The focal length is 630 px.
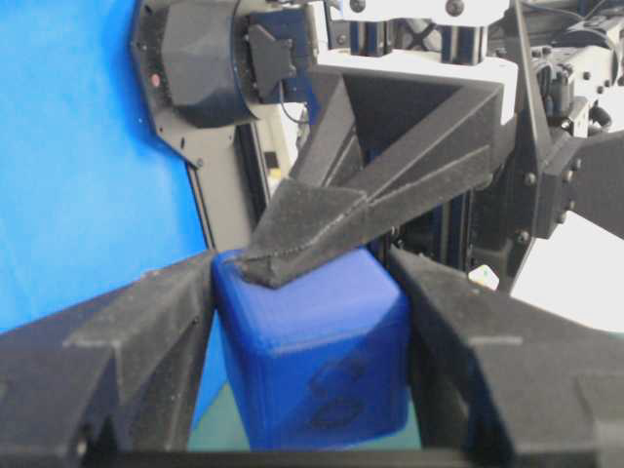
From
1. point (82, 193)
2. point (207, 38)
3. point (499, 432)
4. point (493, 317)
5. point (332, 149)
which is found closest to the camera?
point (499, 432)

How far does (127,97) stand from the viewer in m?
0.556

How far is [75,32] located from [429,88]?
1.289 ft

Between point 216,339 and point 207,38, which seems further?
point 216,339

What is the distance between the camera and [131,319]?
102 millimetres

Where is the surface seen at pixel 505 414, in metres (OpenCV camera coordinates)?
(0.024, 0.021, 0.078)

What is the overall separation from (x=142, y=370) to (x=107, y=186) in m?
0.461

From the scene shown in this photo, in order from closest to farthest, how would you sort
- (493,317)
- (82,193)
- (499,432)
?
(499,432)
(493,317)
(82,193)

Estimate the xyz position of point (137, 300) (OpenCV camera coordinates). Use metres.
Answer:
(-0.030, 0.010, 0.113)

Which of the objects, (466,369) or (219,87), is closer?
(466,369)

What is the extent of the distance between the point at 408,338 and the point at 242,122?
515 mm

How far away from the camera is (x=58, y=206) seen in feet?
1.576

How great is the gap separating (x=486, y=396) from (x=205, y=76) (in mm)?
535

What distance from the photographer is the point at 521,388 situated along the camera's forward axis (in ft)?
0.259

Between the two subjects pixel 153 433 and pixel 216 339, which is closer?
pixel 153 433

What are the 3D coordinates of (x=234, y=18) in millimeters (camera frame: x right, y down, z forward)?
(-65, -200, 565)

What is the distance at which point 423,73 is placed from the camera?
189 millimetres

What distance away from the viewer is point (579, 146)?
0.238 meters

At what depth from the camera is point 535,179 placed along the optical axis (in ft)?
0.720

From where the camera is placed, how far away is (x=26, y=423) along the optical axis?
0.078 meters

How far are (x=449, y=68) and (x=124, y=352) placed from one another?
139 mm

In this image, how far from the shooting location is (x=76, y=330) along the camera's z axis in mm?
96

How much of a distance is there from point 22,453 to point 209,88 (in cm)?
53.4
